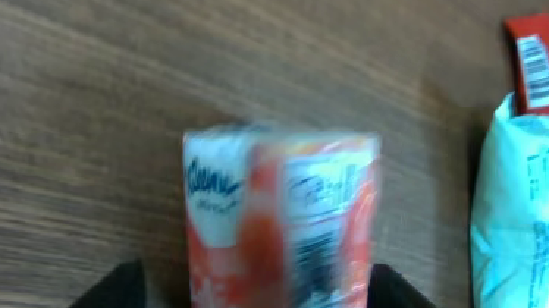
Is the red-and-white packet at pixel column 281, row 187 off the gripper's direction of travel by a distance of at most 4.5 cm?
yes
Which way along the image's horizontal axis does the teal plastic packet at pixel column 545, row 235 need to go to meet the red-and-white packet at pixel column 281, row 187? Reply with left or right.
left
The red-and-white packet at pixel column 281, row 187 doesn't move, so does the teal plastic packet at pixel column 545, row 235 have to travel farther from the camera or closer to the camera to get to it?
closer
